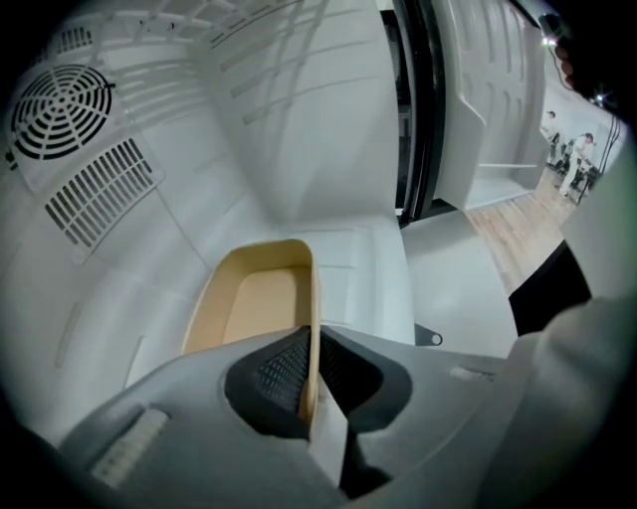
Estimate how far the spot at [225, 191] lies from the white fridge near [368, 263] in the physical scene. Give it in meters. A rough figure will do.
0.20

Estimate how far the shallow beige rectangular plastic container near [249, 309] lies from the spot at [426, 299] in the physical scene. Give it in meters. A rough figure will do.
0.22

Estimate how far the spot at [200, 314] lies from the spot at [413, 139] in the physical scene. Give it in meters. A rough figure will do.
0.31

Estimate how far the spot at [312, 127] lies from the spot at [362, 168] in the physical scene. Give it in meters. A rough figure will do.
0.08

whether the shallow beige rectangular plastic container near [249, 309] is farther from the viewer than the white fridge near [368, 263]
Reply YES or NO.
NO.

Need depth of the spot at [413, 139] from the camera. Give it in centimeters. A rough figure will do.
14

